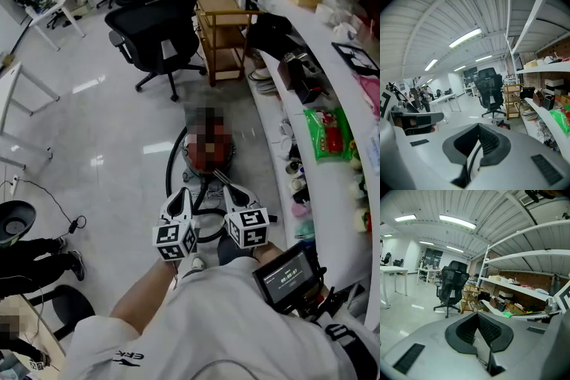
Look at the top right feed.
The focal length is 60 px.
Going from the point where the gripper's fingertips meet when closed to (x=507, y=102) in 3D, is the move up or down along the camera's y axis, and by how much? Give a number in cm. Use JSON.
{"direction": "down", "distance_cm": 9.4}

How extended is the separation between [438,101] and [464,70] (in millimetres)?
4923

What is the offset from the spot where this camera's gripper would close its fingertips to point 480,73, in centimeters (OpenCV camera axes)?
(8.6, -44.0, 85.1)

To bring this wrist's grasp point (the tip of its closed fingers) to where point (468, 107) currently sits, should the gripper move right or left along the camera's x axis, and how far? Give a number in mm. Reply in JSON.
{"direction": "left", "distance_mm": 298}

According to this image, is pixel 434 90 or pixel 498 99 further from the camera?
pixel 434 90

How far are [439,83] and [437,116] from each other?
5982 millimetres

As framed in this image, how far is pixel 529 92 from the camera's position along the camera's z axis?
753 mm

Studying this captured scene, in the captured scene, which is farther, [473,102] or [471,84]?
[471,84]

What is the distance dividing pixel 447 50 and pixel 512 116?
3662 mm

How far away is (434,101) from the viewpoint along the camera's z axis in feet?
4.76

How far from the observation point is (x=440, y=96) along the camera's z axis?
5.39 m

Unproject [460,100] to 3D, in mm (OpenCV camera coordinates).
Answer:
(-994, 363, 3755)

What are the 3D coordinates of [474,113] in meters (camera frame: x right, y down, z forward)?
(-0.009, 0.614, 1.786)

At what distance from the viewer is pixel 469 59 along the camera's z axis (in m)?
4.16

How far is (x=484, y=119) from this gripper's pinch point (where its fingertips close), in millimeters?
1445

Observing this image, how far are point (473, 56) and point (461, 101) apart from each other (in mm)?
3398

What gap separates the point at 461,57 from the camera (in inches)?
134.37

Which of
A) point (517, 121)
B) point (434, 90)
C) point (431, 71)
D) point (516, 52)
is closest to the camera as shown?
point (516, 52)

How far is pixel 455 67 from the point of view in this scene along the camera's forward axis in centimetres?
474.1

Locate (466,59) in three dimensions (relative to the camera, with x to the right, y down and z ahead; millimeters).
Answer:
(-678, -2781, 4009)

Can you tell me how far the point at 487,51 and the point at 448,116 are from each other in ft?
14.78

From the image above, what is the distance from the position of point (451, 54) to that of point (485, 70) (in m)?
2.69

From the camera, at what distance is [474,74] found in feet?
17.66

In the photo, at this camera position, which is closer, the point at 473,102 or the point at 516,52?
the point at 516,52

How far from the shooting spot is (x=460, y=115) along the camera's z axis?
1916mm

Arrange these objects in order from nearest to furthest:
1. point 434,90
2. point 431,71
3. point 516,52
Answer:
point 516,52, point 431,71, point 434,90

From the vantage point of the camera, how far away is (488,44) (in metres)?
2.48
